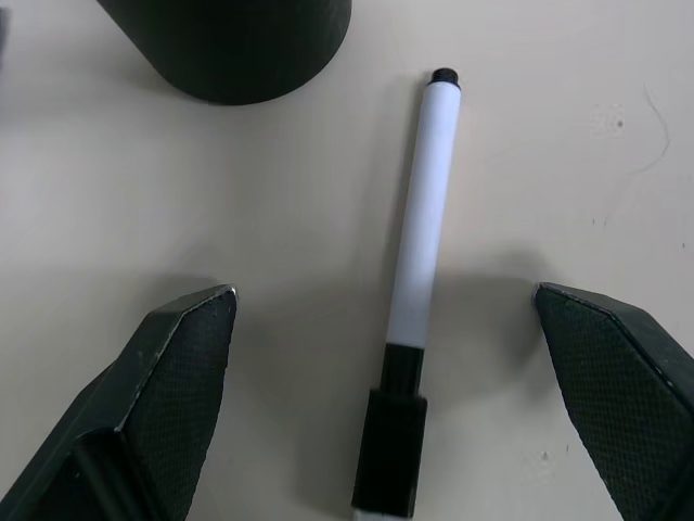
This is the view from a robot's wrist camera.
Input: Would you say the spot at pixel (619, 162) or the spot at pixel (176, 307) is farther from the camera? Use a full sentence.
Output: Comparing the spot at pixel (176, 307) and the spot at pixel (619, 162), the more distant object is the spot at pixel (619, 162).
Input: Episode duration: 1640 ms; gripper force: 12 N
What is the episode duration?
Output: The episode duration is 1640 ms.
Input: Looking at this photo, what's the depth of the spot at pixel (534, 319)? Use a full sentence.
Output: Looking through the camera, the spot at pixel (534, 319) is about 10.3 centimetres away.
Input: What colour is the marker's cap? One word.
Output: Black
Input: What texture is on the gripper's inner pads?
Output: The pads have a fine, grid-like texture.
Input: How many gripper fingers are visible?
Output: There are two gripper fingers visible.
